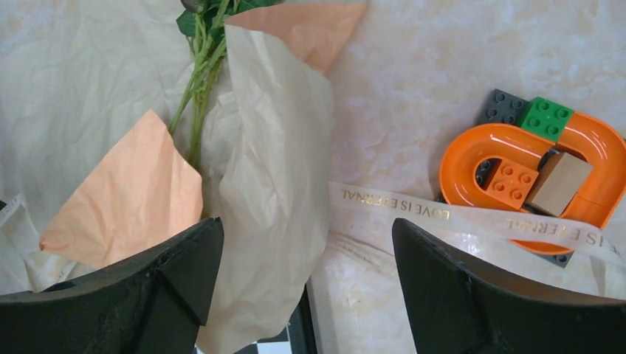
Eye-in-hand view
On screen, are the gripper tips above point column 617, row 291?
yes
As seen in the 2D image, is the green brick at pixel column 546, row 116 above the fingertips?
yes
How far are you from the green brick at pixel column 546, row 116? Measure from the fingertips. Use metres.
0.258
